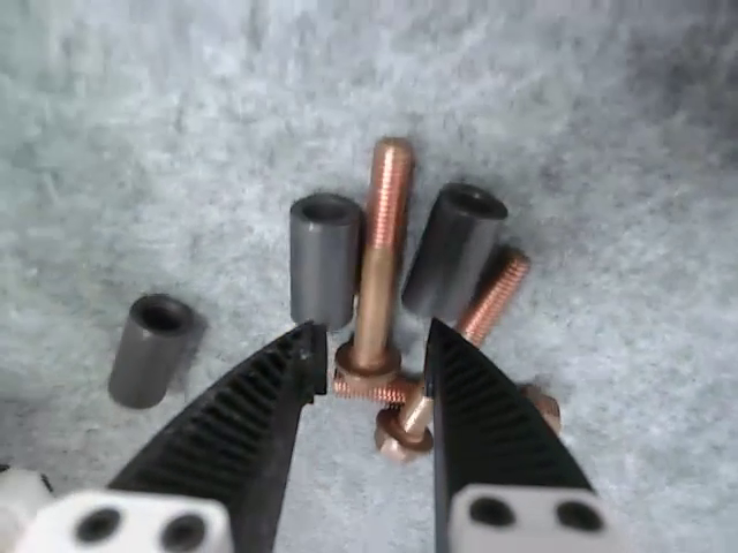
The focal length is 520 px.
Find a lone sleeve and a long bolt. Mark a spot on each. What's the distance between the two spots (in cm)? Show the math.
Lone sleeve: pixel (151, 349), depth ≈ 14.4 cm
Long bolt: pixel (381, 242), depth ≈ 13.4 cm
Difference across the image ≈ 6.9 cm
Depth difference = 14.4 - 13.4 = 1.0 cm
Distance = sqrt(difference across the image^2 + depth difference^2) = sqrt(6.9^2 + 1.0^2) = 7.0 cm
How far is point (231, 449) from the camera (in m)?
0.09
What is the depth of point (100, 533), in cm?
7.4
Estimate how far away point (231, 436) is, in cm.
9.4
